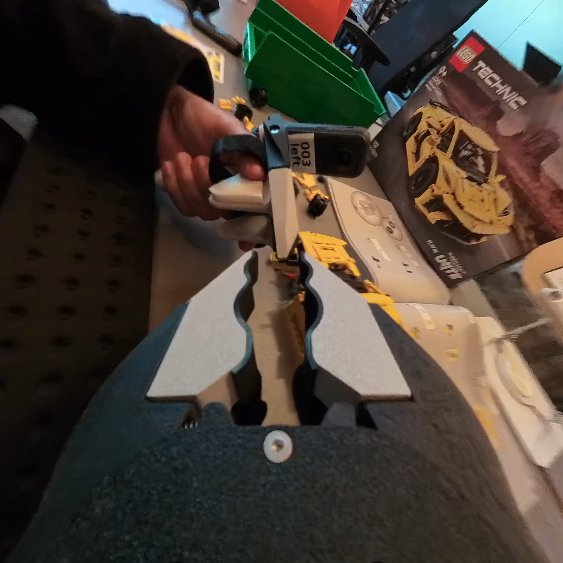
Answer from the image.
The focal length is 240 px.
For pixel (352, 371) versus pixel (41, 329), closer to the camera is pixel (352, 371).
The range from the camera to pixel (216, 240) is 273 mm.
The camera is separated from pixel (537, 34) by 2977 mm.
Between pixel (73, 220) and pixel (537, 34), the distance is 5301 mm.
